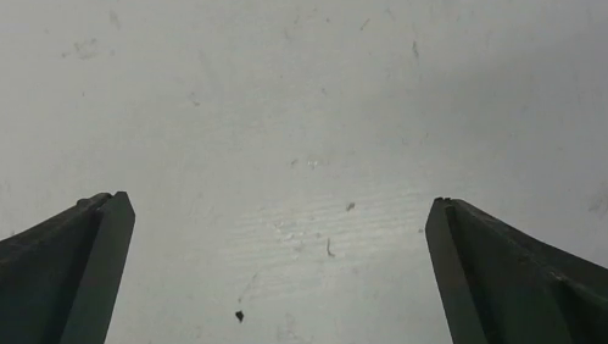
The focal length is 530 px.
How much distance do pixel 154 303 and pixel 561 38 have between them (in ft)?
0.981

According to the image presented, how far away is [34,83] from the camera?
42.8 centimetres

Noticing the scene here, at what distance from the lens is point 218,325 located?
0.337 m

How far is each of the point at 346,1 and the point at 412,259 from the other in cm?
16.9

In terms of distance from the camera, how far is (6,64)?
1.455ft

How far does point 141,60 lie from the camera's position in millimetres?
393

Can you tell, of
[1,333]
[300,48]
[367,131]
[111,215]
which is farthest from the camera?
[300,48]

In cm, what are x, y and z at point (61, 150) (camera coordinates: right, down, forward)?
(-18.9, -1.7, 40.6)

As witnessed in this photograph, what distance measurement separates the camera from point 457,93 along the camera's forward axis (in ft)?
1.017

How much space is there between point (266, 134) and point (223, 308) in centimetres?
11.3

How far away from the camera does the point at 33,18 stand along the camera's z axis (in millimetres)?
442

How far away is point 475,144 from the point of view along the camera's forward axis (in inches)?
11.88

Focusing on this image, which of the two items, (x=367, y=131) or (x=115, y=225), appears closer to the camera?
(x=115, y=225)

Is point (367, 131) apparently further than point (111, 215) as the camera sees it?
Yes

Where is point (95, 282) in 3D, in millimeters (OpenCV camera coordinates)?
(-51, 27, 128)

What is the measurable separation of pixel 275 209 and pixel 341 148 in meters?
0.057

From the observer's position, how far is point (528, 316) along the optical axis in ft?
0.308

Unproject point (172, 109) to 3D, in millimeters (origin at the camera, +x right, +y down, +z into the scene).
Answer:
(-95, -45, 376)

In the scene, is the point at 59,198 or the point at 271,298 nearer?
the point at 271,298

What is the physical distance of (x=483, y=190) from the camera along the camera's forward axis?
296 mm

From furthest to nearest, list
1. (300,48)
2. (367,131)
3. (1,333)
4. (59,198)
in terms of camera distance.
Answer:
(59,198)
(300,48)
(367,131)
(1,333)

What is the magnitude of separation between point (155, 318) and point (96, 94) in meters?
0.176

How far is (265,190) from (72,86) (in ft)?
0.633
